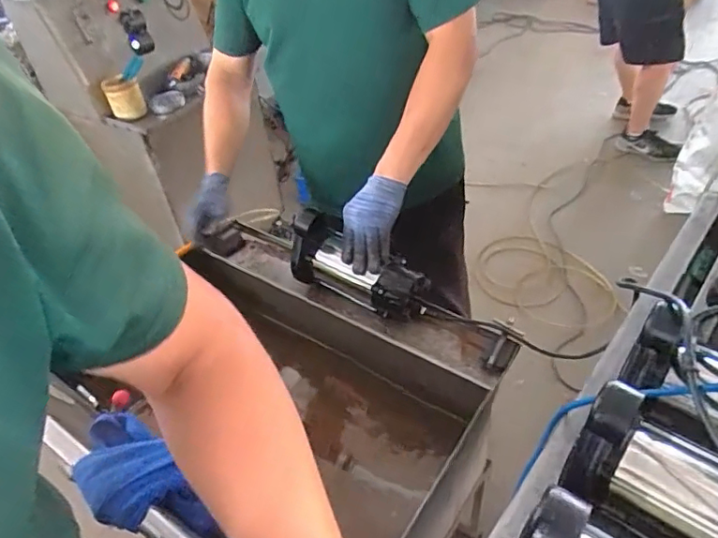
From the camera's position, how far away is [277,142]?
236.1 cm

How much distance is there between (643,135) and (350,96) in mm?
1742

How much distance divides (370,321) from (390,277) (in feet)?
0.305

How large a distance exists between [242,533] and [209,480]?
4.5cm

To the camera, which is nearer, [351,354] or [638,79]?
[351,354]

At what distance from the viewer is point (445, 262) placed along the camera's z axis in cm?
117.0

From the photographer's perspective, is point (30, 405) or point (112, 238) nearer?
point (30, 405)

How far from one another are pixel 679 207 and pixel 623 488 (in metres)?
1.841

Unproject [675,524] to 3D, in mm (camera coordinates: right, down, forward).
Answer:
(293, 237, 510)

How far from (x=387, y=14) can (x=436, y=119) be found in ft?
0.623

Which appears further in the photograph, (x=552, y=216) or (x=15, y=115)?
(x=552, y=216)

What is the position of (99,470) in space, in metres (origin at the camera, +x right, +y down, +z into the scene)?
(-0.250, 0.194, 0.531)

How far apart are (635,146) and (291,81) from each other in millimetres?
1812

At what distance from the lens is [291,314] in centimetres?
108.5

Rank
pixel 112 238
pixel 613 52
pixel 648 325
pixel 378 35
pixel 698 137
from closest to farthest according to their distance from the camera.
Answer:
pixel 112 238 < pixel 648 325 < pixel 378 35 < pixel 698 137 < pixel 613 52

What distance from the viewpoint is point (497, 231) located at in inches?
80.72

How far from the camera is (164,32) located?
5.733ft

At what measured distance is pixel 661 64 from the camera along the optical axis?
205.5 centimetres

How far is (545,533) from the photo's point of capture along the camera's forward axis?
422mm

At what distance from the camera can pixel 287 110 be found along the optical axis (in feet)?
3.514

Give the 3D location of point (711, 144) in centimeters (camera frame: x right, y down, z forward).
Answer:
(127.2, -44.8, 198.1)

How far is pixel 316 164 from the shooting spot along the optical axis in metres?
1.093

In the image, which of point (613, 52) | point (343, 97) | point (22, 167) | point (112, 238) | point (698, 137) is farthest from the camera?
point (613, 52)
